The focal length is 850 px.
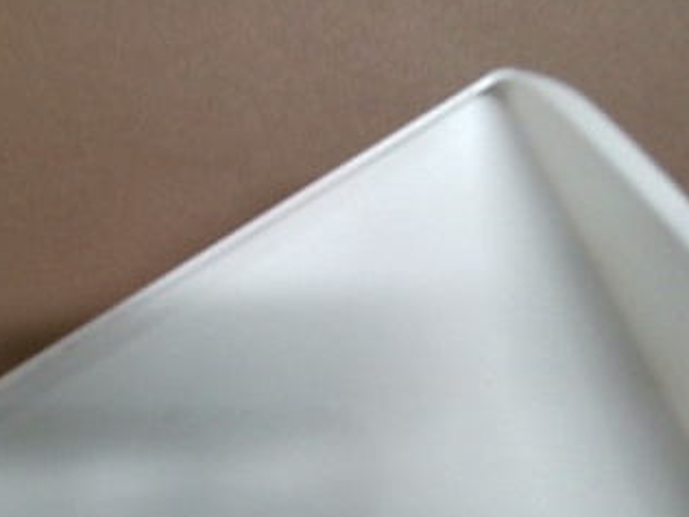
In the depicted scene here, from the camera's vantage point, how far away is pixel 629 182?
205 mm

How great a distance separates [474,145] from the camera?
16.3 cm

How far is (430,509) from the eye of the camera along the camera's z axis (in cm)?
17.2

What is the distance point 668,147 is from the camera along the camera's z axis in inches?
9.98

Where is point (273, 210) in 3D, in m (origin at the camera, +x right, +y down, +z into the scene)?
(-0.020, -0.013, 0.237)

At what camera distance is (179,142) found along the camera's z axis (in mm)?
235

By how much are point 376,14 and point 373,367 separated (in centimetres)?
11.5

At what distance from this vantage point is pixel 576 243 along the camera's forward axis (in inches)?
6.81

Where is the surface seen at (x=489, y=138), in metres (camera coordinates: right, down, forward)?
(0.026, -0.022, 0.164)

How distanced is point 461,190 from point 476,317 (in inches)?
0.97

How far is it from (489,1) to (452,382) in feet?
0.40

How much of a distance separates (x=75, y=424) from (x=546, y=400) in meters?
0.10

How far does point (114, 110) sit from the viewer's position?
0.23 metres

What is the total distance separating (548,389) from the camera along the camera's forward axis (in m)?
0.17

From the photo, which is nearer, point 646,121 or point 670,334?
point 670,334

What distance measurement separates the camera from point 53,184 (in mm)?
231

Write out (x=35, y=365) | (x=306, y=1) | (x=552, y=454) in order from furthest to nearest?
(x=306, y=1) → (x=552, y=454) → (x=35, y=365)

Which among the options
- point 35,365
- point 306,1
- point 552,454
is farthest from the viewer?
point 306,1

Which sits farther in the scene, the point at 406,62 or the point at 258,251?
the point at 406,62

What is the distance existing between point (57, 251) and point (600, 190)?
0.467 feet

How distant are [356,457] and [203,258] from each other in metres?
0.05

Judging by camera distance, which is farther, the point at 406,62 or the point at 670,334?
the point at 406,62

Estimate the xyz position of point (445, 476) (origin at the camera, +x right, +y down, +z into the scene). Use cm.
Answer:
(2.0, 4.4, 17.2)
